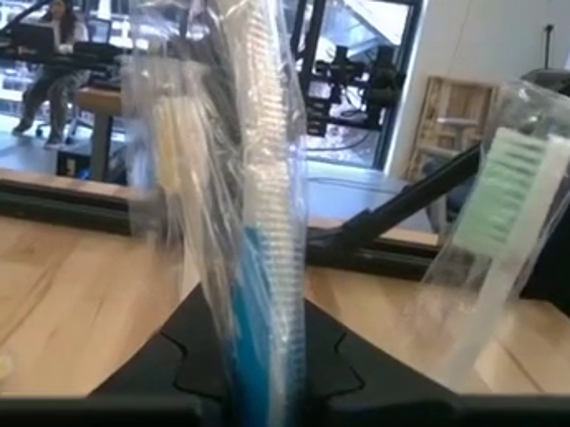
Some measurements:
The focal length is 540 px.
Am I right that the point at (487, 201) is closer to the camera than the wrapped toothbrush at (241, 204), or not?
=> nope
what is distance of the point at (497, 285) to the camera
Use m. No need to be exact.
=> 0.14 m
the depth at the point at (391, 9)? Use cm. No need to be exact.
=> 433 cm
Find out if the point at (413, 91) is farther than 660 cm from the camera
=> nope
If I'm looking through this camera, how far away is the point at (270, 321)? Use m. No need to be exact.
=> 0.07 m
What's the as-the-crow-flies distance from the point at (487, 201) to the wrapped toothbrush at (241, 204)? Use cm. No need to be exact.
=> 8 cm
